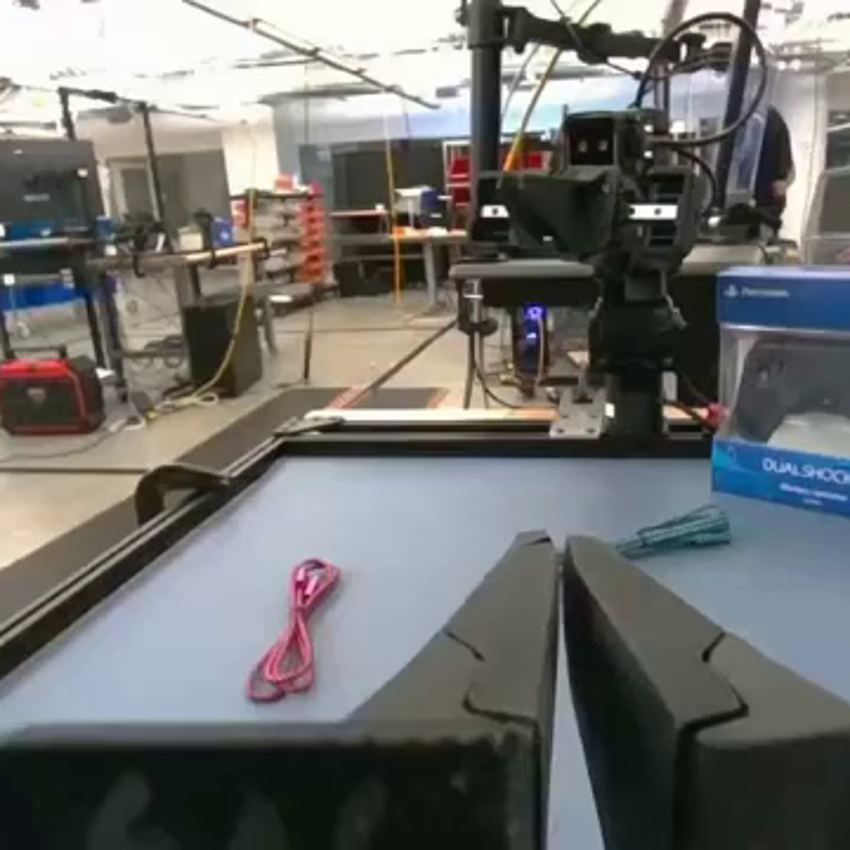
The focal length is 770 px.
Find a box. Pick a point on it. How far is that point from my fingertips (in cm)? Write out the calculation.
Where the fingertips would meet: at (561, 565), depth ≈ 11.0 cm
Box: at (844, 338), depth ≈ 51.1 cm
Forward = object depth - fingertip depth = 51.1 - 11.0 = 40.1 cm
Right of the fingertips ≈ 22.7 cm
Down from the fingertips ≈ -8.2 cm
Total distance = √(forward² + right² + down²) = √(40.1² + 22.7² + (-8.2)²) = 46.8 cm
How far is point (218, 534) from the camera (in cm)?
54.7
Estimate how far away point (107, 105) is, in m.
4.588
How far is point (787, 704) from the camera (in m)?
0.061
